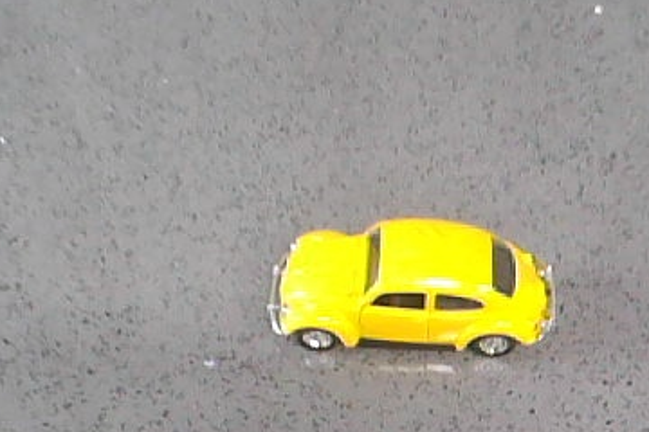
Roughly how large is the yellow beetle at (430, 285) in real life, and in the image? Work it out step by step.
Actual size ~ 11.1 cm
Edge pixels: (273, 281), (553, 289)
Apparent size = sqrt((553 - 273)**2 + (289 - 281)**2) = 280 px
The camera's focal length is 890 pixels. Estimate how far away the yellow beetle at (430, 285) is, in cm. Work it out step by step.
Distance = focal length * actual size / apparent size = 890 * 11.1 / 280 = 35.3 cm
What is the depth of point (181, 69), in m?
0.439
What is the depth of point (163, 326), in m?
0.358
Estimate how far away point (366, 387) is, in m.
0.344
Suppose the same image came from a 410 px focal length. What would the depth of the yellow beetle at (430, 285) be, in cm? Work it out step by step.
Distance = focal length * actual size / apparent size = 410 * 11.1 / 280 = 16.3 cm
